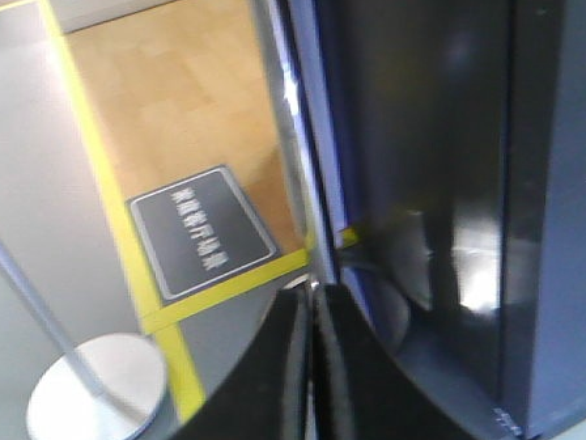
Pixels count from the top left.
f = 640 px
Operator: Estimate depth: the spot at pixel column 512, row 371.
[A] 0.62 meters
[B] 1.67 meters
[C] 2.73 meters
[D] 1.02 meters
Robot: D
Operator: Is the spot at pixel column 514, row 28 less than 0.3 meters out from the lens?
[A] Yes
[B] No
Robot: B
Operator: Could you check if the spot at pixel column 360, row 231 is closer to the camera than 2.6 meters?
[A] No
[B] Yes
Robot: B
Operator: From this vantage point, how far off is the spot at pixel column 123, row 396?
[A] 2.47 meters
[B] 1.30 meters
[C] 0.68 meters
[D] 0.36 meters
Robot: B
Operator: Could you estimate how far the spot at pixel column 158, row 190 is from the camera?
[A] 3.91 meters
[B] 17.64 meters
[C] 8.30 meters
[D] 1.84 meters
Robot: D
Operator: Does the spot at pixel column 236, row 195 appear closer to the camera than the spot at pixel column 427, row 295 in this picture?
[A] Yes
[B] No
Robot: B
